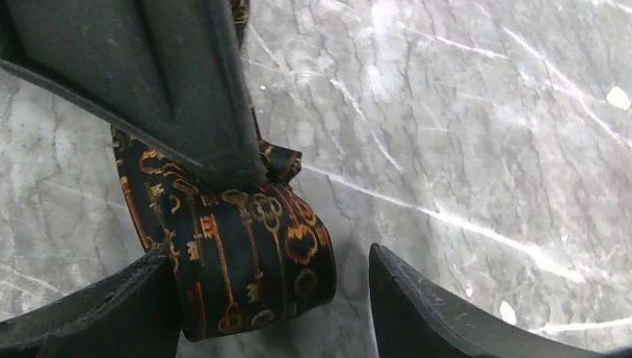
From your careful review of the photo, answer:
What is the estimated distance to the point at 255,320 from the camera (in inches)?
4.87

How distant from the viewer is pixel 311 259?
0.419 feet

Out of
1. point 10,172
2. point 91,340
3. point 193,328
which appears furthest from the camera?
point 10,172

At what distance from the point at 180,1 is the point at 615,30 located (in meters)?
0.192

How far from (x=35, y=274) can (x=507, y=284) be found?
16.6cm

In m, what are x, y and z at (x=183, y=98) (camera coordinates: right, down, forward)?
(-0.036, -0.022, 0.122)

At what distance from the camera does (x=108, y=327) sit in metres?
0.081

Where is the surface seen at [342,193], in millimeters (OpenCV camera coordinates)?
(10, 5, 168)

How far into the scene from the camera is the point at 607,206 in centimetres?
17.7

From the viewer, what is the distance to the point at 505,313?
0.524 feet

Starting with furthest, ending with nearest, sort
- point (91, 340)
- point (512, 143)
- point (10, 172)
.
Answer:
point (512, 143) → point (10, 172) → point (91, 340)

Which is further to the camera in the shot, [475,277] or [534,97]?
[534,97]

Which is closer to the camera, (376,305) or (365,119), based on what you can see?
(376,305)

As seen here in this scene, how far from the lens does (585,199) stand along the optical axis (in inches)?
6.99

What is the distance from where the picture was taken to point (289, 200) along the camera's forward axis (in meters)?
0.134

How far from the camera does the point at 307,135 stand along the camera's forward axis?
0.571 feet

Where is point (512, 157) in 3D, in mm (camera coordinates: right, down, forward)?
(78, -8, 180)

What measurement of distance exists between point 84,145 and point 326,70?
9.8 cm

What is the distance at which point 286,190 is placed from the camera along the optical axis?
13.8cm

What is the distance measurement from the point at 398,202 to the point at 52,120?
134mm

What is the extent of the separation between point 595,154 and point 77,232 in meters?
0.201

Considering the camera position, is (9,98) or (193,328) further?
(9,98)

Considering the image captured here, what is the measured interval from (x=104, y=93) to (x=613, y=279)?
0.608ft
